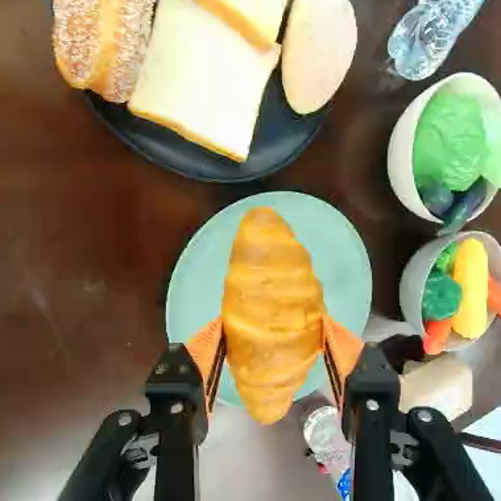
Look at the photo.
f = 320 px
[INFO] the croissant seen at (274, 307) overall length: 122 mm
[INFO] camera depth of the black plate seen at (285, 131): 337 mm
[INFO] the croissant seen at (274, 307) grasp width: 55 mm
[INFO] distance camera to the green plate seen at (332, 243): 391 mm
